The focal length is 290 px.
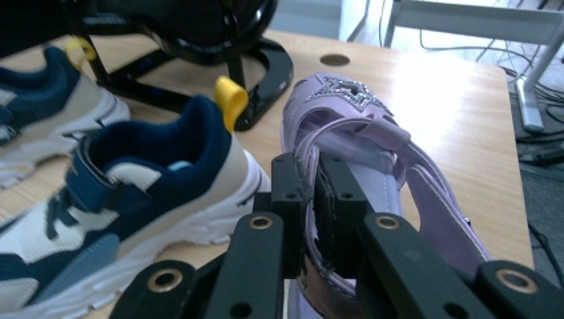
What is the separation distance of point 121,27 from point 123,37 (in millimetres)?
306

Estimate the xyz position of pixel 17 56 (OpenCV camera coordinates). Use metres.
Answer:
(-0.487, -0.192, 0.532)

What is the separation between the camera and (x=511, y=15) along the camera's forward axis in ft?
4.45

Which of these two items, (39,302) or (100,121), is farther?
(100,121)

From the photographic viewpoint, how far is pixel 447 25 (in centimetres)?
149.2

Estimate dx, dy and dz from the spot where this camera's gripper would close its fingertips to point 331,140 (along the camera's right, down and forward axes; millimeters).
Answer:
(16, -18, 27)

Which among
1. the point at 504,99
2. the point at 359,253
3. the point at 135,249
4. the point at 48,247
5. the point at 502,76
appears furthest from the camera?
the point at 502,76

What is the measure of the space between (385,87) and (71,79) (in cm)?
38.3

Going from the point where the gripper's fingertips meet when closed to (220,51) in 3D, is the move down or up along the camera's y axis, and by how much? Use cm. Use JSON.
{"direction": "up", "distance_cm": 11.3}

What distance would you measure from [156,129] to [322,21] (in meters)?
1.70

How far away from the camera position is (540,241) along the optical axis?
2.761 feet

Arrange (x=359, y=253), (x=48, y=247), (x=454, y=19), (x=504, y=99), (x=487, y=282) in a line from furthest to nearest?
(x=454, y=19) → (x=504, y=99) → (x=48, y=247) → (x=359, y=253) → (x=487, y=282)

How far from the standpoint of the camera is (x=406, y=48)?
1.84 metres

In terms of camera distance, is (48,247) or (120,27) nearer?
(48,247)

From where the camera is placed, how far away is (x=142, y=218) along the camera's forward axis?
0.623ft

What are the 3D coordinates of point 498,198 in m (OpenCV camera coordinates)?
(0.199, 0.035, 0.262)

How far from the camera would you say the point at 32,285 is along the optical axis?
0.18 meters

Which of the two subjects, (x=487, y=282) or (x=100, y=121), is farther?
(x=100, y=121)

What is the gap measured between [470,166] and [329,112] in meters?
0.22

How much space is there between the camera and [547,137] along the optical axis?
1.16 m

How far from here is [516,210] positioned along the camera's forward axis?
0.826 feet

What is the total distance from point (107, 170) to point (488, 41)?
231.9cm

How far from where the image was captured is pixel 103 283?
0.651ft

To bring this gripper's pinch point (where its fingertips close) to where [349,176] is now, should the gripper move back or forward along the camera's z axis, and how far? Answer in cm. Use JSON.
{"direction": "back", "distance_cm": 2.2}

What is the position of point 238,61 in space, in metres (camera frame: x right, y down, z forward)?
(-0.042, -0.099, 0.291)

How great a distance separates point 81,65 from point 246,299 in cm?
35.5

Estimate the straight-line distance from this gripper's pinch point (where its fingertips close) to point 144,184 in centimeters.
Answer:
11.3
